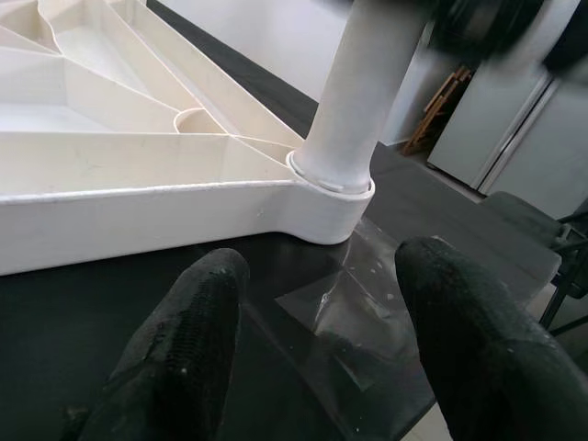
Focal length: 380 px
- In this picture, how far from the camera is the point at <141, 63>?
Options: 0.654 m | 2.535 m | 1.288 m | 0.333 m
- 0.333 m
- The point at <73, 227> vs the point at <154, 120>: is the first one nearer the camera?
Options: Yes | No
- Yes
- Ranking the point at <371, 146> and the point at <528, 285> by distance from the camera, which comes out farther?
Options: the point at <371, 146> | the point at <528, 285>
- the point at <528, 285>
